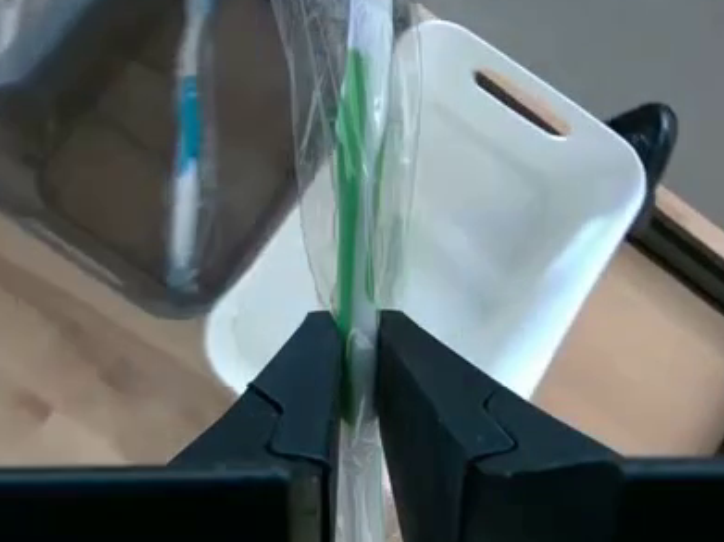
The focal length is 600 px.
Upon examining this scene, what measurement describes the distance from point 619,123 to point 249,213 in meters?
0.228

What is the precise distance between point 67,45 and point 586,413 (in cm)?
34.5

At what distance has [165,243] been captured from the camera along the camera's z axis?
0.326 metres

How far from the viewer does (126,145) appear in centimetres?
32.8

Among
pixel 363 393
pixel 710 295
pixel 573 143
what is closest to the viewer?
pixel 363 393

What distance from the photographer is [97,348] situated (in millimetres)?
317

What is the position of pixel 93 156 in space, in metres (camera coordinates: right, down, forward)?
(-0.151, -0.065, 0.324)

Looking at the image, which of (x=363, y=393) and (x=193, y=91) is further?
(x=193, y=91)

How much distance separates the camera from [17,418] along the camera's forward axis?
12.04 inches

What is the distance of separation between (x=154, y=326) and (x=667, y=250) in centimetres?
29.7

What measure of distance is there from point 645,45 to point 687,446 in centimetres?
119.5

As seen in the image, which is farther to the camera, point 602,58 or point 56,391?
point 602,58

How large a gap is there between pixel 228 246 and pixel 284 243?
0.103 ft

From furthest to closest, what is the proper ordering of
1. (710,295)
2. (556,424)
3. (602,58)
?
(602,58), (710,295), (556,424)

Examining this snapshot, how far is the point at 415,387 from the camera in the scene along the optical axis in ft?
0.261

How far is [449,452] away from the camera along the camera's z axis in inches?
2.72

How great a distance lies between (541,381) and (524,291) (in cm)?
5.6

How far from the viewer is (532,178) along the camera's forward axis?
354 mm

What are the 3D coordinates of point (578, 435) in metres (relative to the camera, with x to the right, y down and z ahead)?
(0.023, 0.017, 0.067)

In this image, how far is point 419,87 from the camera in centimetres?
32.0

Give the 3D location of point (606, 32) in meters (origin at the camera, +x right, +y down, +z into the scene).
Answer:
(0.525, -0.516, 1.311)

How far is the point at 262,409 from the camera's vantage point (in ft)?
0.225
